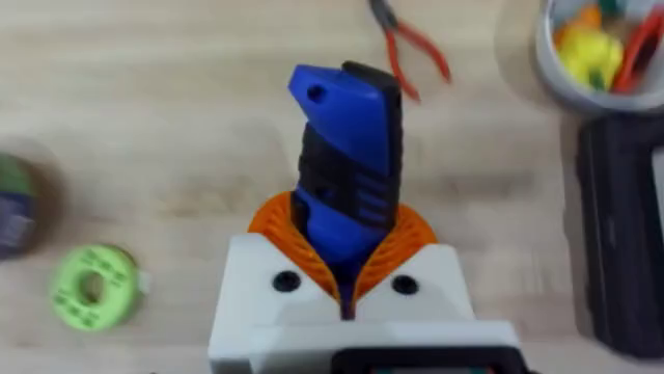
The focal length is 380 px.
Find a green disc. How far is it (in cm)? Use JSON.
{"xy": [93, 288], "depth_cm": 42.5}
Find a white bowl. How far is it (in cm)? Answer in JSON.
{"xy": [595, 57], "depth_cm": 37.4}
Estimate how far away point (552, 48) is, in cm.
37.4
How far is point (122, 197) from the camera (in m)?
0.438
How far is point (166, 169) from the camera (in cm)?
44.0
